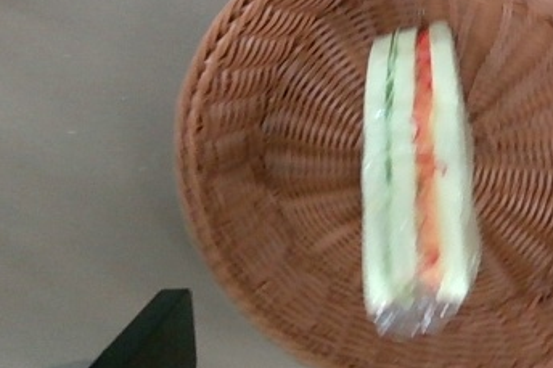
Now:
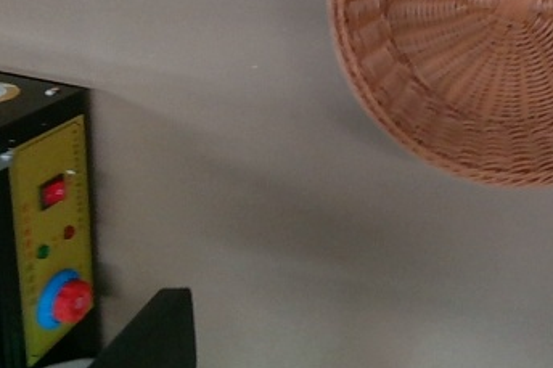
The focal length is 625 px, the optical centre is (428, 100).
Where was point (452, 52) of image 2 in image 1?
[336, 194]
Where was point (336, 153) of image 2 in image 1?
[155, 269]
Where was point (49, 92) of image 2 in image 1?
out of view
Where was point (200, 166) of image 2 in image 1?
out of view
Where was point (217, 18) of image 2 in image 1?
[34, 57]
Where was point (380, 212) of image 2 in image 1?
hidden
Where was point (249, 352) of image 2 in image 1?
out of view
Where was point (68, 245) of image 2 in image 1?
out of view
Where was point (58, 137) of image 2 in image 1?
out of view
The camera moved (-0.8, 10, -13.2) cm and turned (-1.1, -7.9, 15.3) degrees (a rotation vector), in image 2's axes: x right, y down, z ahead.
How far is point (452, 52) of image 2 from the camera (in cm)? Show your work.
Same point in image 1: (336, 194)
Lens distortion: small
Without the rotation = (336, 194) rotated by (1.1, 7.9, -15.3) degrees = (448, 191)
Disparity in y = 191 - 52 = 139 px
Pixels from centre = 191 - 100 = 91 px
Depth = (focal length * move down - pixels from centre * move ahead) / disparity = (625 * 10 - 91 * (-13.2)) / 139 = (6250 - (-1201.2)) / 139 = 7451.2 / 139 = 53.6 cm
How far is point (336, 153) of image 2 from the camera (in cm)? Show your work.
Same point in image 1: (155, 269)
Lens distortion: small
Without the rotation = (155, 269) rotated by (1.1, 7.9, -15.3) degrees = (302, 301)
Disparity in y = 301 - 153 = 148 px
Pixels from centre = 301 - 100 = 201 px
Depth = (focal length * move down - pixels from centre * move ahead) / disparity = (625 * 10 - 201 * (-13.2)) / 148 = (6250 - (-2653.2)) / 148 = 8903.2 / 148 = 60.2 cm
